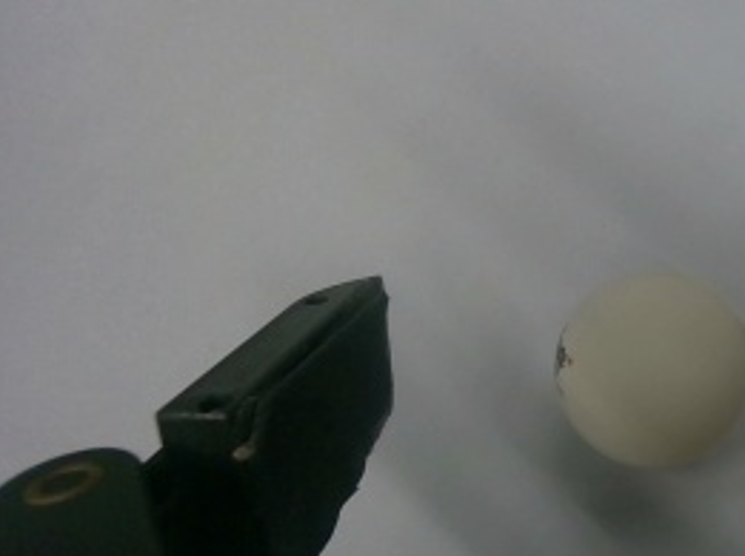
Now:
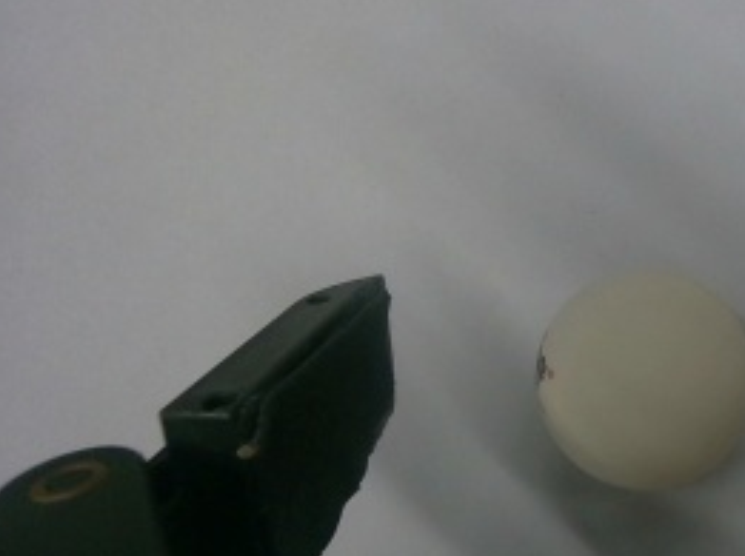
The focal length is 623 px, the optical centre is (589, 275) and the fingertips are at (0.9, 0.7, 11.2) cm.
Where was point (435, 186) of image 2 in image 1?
[445, 198]
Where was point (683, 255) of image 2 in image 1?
[686, 264]
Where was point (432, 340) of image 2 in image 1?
[446, 339]
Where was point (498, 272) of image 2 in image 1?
[511, 276]
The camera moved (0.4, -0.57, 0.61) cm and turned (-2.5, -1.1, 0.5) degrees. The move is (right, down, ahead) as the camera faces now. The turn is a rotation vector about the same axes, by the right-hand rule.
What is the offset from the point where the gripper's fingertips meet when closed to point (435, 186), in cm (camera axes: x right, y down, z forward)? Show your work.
Same point in image 1: (445, 198)
Lens distortion: small
Without the rotation = (445, 198) rotated by (2.5, 1.1, -0.5) degrees = (456, 172)
Parallax in x = 456 - 435 = 21 px
Pixels from centre = 456 - 589 = -133 px
Depth = (focal length * move right - pixels from centre * move ahead) / parallax = (623 * 0.4 - (-133) * 0.61) / 21 = (249.2 - (-81.13)) / 21 = 330.33 / 21 = 15.7 cm
Right of the camera = (x - centre x) * depth / focal length = (435 - 589) * 15.7 / 623 = -3.9 cm
Down from the camera = (y - centre y) * depth / focal length = (186 - 275) * 15.7 / 623 = -2.2 cm
Offset = (right, down, depth) - fingertips = (-3.9, -2.2, 15.7) - (0.9, 0.7, 11.2) = (-4.8, -2.9, 4.5) cm
If I closed now, would that point be between the fingertips? no
